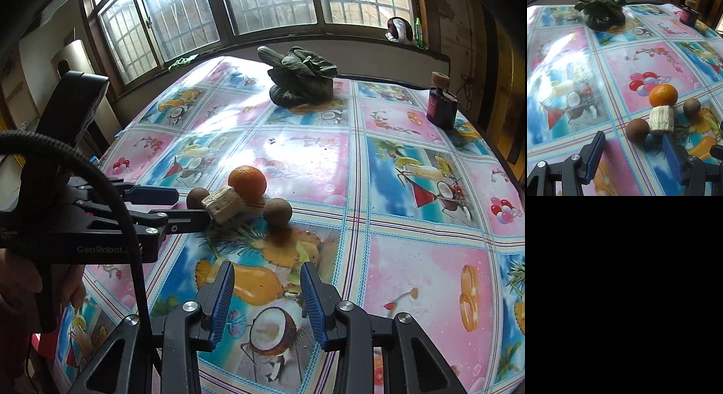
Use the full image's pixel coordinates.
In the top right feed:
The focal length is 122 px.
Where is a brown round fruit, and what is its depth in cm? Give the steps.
Pixel: (637, 132)
Edges: (630, 142), (643, 119)
Size in pixels = √((643 - 630)² + (142 - 119)²) = 26 px
Actual size ≈ 2.5 cm
Distance from the camera = focal length · actual size / size in pixels = 122 · 2.5 / 26 = 11.7 cm
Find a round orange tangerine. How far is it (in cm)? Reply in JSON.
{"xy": [663, 95], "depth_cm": 12.6}
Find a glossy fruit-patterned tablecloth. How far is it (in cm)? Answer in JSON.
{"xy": [559, 74], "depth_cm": 16.6}
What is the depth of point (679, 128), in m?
0.140
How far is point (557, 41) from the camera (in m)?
0.208
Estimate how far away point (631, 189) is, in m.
0.104
